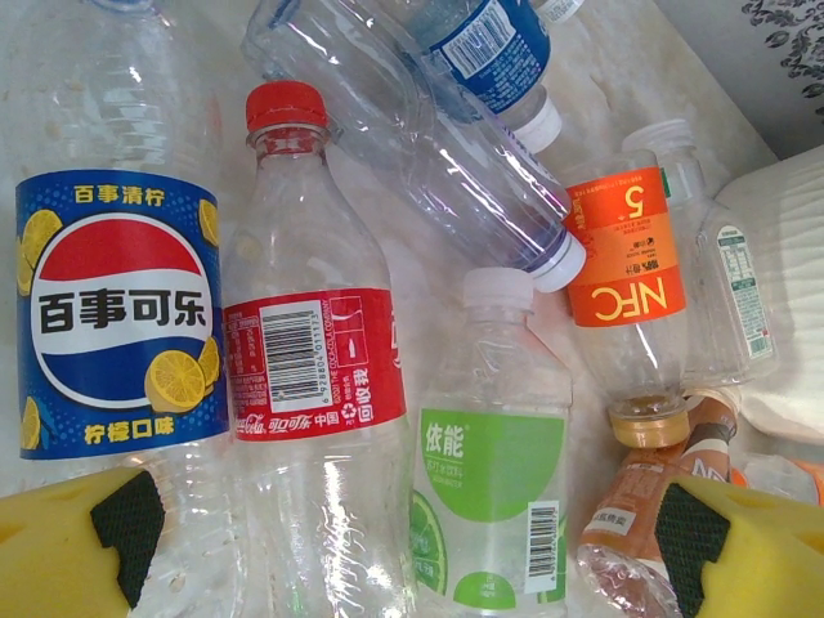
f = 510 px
[request] If a laser pointer held at the green-labelled bottle at (x=496, y=502) put its dot on the red-labelled bottle at (x=309, y=361), in which direction across the image was it shining, left or right?
[A] left
[B] right
[reply] A
[request] From the camera's view, does putting your hand on the right side of the red-labelled bottle at (x=309, y=361) and pushing move the red-labelled bottle at (x=309, y=361) toward the blue Pepsi bottle at (x=116, y=335)?
[A] yes
[B] no
[reply] A
[request] If a push sent the green-labelled bottle at (x=496, y=502) sliding toward the blue Pepsi bottle at (x=116, y=335), which direction would it head from the camera's viewpoint, right or left?
[A] right
[B] left
[reply] B
[request] Using the usual image convention with the origin at the top-left corner, which has a greater row index: the blue Pepsi bottle at (x=116, y=335) or the green-labelled bottle at (x=496, y=502)?
[A] the green-labelled bottle
[B] the blue Pepsi bottle
[reply] A
